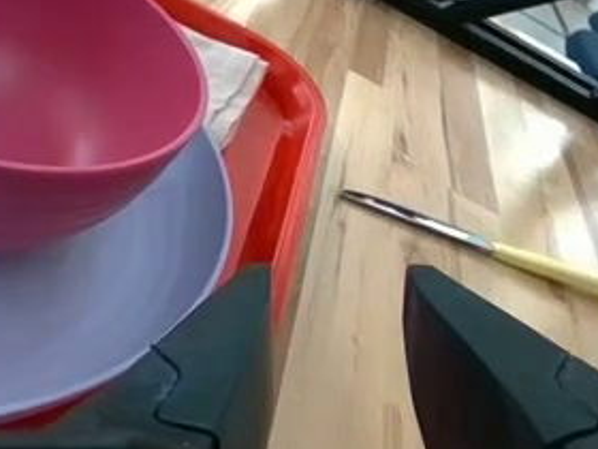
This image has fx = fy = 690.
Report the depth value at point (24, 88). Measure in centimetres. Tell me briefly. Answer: Relative to the camera, point (24, 88) sits at a depth of 29.7 cm.
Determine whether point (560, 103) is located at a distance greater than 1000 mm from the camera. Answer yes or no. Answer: no
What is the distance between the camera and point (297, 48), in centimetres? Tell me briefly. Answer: Point (297, 48) is at a depth of 55.1 cm.
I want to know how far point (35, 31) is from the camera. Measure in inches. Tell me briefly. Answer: Point (35, 31) appears at a camera distance of 11.6 in.
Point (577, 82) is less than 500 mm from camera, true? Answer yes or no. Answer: no
